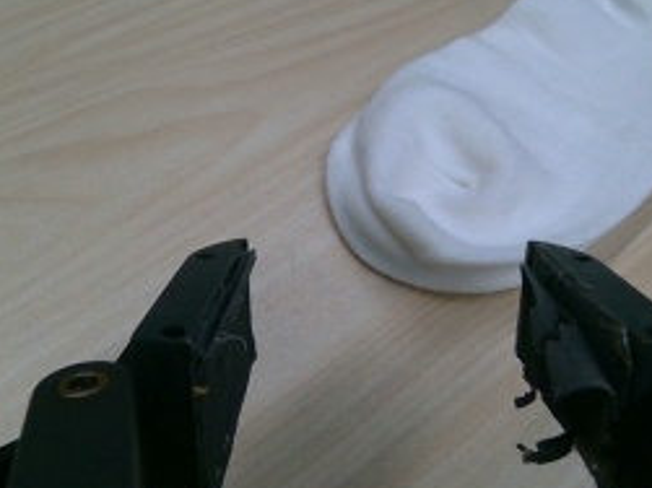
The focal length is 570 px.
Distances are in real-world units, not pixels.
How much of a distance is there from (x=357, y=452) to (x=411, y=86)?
10.3cm

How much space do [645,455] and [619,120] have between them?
137 mm

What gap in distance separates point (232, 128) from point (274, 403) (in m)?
0.085

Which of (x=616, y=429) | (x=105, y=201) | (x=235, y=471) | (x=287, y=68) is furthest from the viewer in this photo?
(x=287, y=68)

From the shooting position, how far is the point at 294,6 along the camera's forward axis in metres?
0.207

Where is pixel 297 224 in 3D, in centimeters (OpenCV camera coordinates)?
(-0.8, -0.5, 15.3)

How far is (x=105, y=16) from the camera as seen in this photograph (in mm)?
193

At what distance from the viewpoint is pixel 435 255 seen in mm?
141

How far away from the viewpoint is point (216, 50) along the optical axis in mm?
189

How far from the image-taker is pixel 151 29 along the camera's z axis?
0.629ft

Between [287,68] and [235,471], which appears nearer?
[235,471]

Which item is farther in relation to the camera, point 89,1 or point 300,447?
point 89,1

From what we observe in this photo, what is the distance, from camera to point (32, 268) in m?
0.139

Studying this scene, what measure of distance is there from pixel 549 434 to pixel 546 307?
5.7cm

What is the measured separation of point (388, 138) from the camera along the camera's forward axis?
15.5 centimetres

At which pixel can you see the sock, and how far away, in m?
[554, 128], 0.172 m

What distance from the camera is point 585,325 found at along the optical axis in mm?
78

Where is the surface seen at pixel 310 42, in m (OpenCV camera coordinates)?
(-0.005, -0.069, 0.196)
